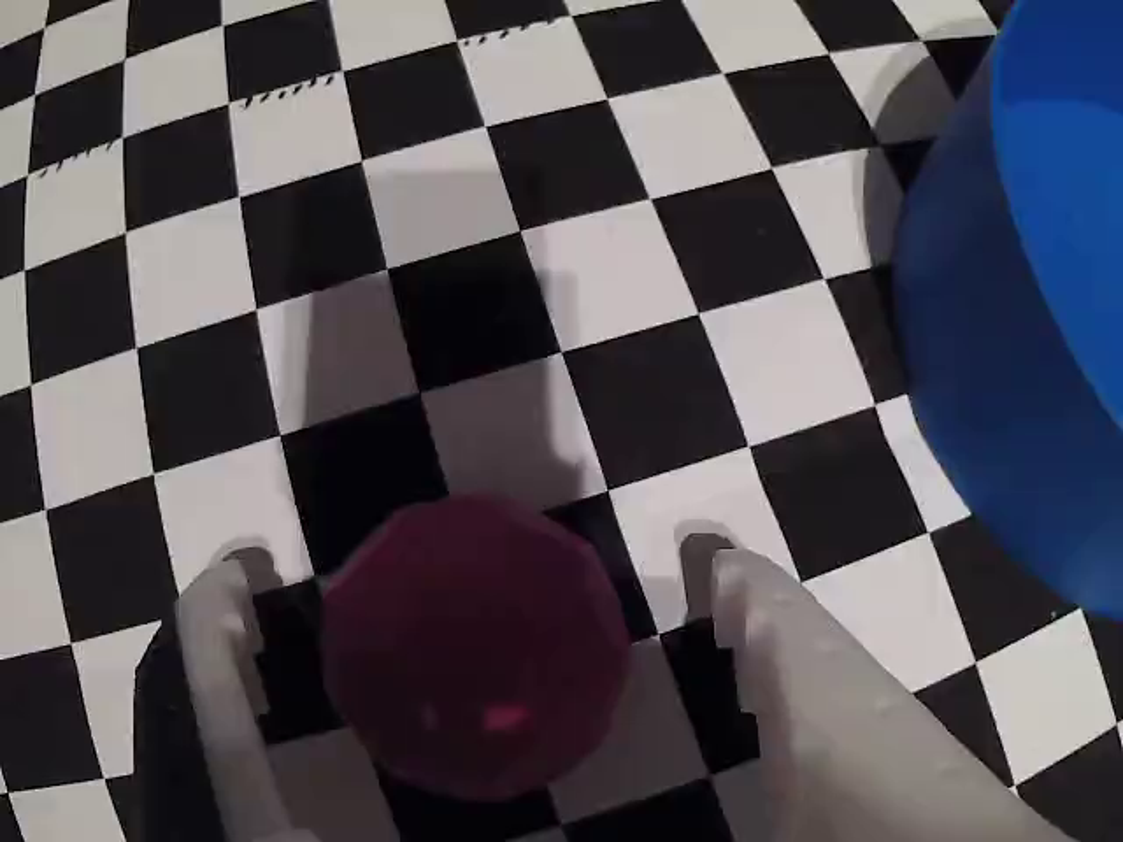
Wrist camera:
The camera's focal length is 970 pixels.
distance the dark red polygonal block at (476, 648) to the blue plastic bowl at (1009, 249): 2.8 inches
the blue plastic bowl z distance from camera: 3.9 inches
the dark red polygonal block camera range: 3.6 inches
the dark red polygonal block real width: 1.3 inches
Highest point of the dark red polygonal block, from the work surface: 1.1 inches
